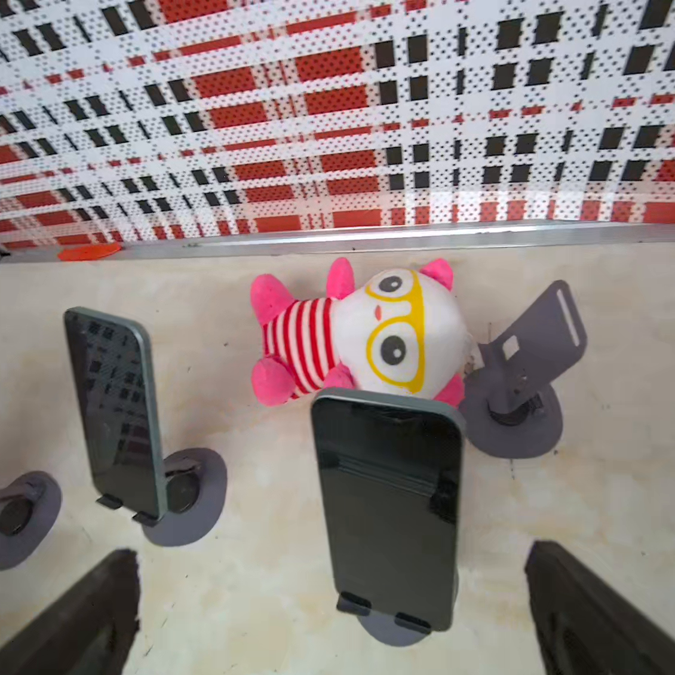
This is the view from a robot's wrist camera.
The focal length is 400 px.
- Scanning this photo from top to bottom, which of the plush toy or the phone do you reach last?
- the phone
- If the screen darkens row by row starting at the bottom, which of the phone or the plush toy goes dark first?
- the phone
